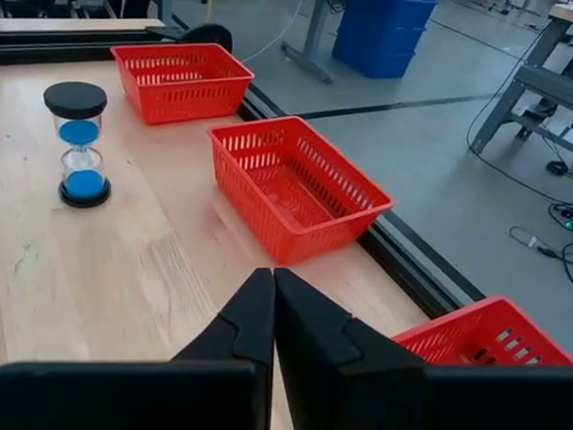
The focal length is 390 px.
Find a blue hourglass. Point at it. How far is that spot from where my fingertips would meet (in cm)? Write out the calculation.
Where the fingertips would meet: at (273, 284), depth ≈ 10.9 cm
Blue hourglass: at (76, 99), depth ≈ 29.4 cm
Forward = object depth - fingertip depth = 29.4 - 10.9 = 18.5 cm
Right of the fingertips ≈ -13.2 cm
Down from the fingertips ≈ -10.9 cm
Total distance = √(forward² + right² + down²) = √(18.5² + (-13.2)² + (-10.9)²) = 25.2 cm
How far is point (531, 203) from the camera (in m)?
1.925
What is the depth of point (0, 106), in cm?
44.4
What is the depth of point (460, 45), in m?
3.709
